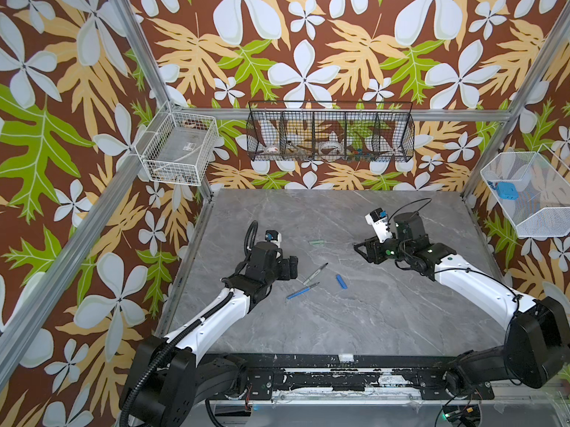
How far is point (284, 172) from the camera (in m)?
1.18
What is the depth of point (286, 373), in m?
0.78
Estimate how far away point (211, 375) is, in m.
0.55
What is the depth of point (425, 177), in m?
1.20
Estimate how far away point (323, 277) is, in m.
0.97
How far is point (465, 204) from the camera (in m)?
1.25
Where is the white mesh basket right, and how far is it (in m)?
(536, 189), 0.849 m
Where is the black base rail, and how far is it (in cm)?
(271, 377), 76.5 cm
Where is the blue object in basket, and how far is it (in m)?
(505, 190), 0.870 m
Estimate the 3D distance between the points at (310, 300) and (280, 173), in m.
0.57
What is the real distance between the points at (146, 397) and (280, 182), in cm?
92.5
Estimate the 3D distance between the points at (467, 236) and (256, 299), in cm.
87.8
